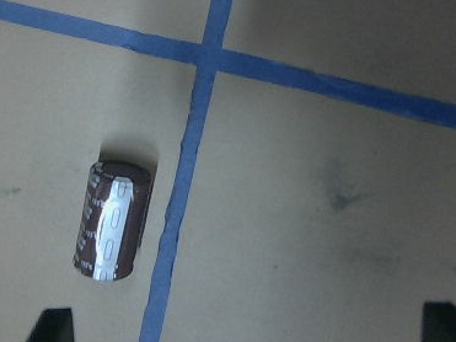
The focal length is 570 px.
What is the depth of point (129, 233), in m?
0.270
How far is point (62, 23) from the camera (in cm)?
27.7
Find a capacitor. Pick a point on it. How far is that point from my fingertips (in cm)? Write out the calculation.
Where the fingertips would meet: pixel (242, 318), depth ≈ 16.0 cm
Capacitor: pixel (119, 186), depth ≈ 26.2 cm
Forward = object depth − fingertip depth = 26.2 − 16.0 = 10.2 cm
Right of the fingertips ≈ -4.9 cm
Down from the fingertips ≈ -2.4 cm
Total distance = √(forward² + right² + down²) = √(10.2² + (-4.9)² + (-2.4)²) = 11.6 cm
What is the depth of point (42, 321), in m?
0.138
